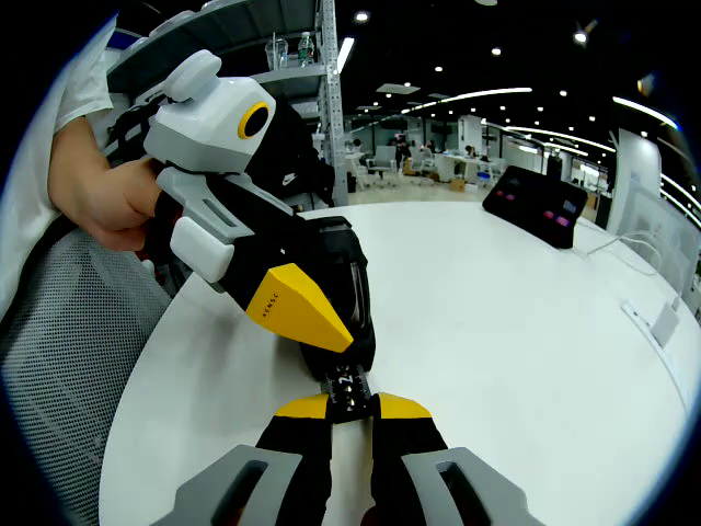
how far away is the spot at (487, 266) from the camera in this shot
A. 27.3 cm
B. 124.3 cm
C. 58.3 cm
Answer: A
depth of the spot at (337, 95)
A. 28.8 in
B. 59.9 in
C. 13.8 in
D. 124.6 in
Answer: A
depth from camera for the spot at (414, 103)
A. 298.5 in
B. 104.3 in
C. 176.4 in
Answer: C
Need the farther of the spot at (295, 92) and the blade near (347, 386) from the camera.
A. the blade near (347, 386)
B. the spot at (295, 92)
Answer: B
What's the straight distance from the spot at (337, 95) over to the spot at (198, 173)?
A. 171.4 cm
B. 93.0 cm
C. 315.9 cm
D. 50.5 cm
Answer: B
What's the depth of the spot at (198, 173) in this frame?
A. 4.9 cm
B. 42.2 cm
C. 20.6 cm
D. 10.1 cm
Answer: D
